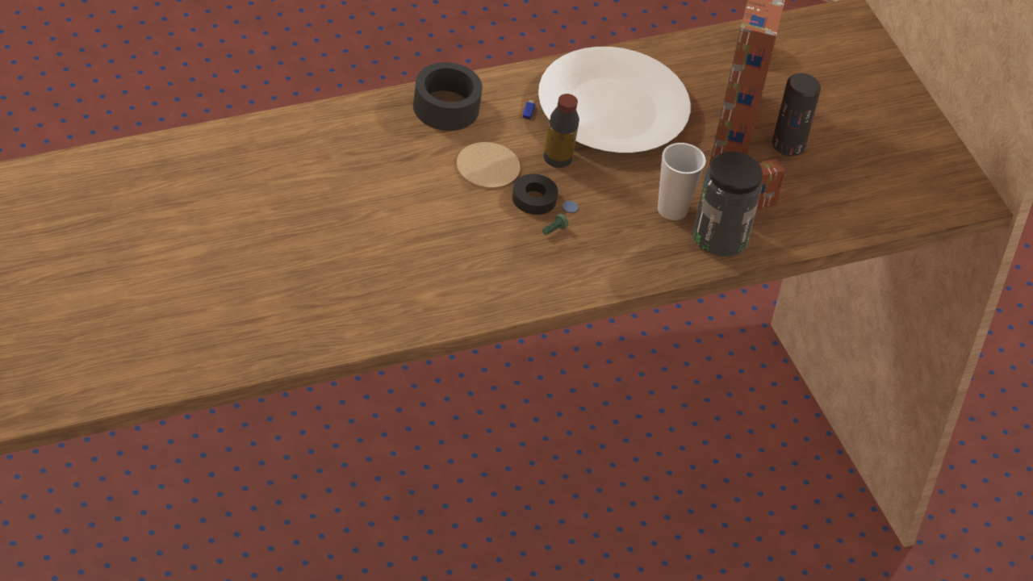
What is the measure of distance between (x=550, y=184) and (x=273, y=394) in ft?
3.158

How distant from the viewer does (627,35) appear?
5976mm

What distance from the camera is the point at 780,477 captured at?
5.222m

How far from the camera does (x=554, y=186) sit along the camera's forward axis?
14.616 ft

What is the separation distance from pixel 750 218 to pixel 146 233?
2.918ft

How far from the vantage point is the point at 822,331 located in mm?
5272

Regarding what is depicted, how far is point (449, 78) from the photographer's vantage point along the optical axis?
15.022 ft

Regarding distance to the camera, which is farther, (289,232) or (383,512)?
(383,512)

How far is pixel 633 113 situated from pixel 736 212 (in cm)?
33.8

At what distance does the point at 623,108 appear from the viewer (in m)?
4.611

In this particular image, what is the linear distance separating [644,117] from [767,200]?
252 millimetres

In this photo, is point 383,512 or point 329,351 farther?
point 383,512

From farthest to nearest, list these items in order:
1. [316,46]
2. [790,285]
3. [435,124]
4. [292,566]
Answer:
1. [316,46]
2. [790,285]
3. [292,566]
4. [435,124]

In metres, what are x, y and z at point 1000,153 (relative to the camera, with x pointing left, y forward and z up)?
(-0.746, 4.554, 0.211)

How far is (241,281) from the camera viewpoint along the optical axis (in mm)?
4274

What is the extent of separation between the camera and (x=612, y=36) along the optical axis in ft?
19.580

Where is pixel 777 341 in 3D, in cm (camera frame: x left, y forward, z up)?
(-48.2, 544.5, -9.5)
